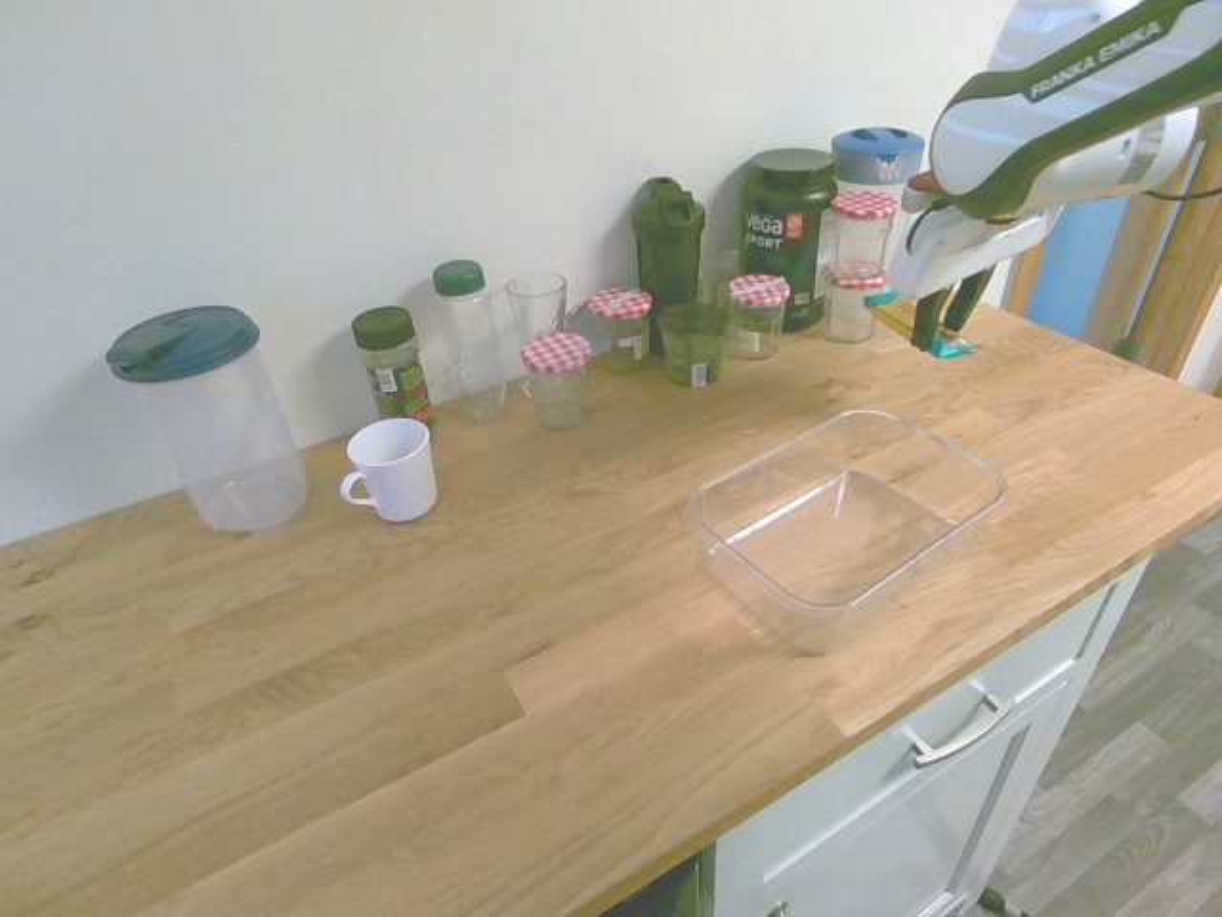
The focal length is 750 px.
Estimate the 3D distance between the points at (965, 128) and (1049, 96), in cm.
6.5
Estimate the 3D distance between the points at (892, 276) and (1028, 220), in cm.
15.3
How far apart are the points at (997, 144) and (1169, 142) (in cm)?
13.2
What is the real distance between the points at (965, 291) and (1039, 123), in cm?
32.5
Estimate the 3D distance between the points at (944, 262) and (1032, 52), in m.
0.178
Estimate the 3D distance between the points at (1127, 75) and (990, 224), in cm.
26.8
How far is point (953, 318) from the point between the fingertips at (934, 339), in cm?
2.9
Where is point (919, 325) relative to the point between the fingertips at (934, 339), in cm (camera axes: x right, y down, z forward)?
-2.8, -1.0, -2.6
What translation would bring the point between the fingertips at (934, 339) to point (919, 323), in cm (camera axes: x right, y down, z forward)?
-2.8, -1.2, -2.8
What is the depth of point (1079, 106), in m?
0.454
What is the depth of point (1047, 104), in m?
0.473
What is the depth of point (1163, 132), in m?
0.525
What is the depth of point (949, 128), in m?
0.543
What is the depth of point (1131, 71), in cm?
42.1
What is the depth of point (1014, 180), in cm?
51.4
